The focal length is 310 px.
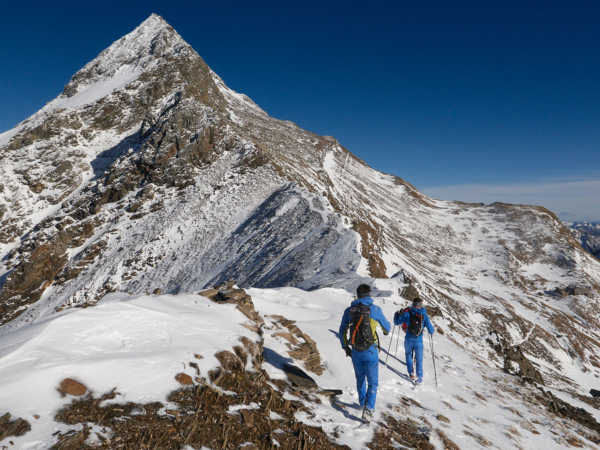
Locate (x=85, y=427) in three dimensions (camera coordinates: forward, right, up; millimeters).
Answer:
(3824, -2673, -2511)

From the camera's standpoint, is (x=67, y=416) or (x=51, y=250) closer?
(x=67, y=416)

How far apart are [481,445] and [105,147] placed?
5810cm

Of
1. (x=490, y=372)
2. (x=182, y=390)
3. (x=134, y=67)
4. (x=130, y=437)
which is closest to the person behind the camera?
(x=130, y=437)

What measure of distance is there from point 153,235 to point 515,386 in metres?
33.1

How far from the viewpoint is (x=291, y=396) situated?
6.21m

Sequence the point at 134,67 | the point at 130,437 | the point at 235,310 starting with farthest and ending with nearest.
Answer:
the point at 134,67 > the point at 235,310 > the point at 130,437

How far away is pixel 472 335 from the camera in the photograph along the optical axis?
1932 cm

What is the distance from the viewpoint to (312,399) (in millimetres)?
6337

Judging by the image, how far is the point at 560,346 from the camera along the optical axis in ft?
91.1

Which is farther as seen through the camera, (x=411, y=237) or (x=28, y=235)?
(x=411, y=237)

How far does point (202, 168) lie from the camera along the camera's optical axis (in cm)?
4005

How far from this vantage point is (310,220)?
27.6 meters

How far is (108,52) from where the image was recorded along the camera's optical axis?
69552mm

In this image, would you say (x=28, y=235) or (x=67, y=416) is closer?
(x=67, y=416)

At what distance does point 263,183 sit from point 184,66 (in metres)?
38.9

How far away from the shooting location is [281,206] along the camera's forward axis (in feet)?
102

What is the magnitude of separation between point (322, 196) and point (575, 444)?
26019mm

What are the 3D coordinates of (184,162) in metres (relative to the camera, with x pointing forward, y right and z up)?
(40.44, -15.19, 8.21)

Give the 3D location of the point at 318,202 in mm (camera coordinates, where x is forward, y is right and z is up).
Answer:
(29814, 1745, 2193)

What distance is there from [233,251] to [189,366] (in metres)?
24.1

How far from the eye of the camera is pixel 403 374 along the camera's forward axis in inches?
360

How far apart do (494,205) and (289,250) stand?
6612 cm
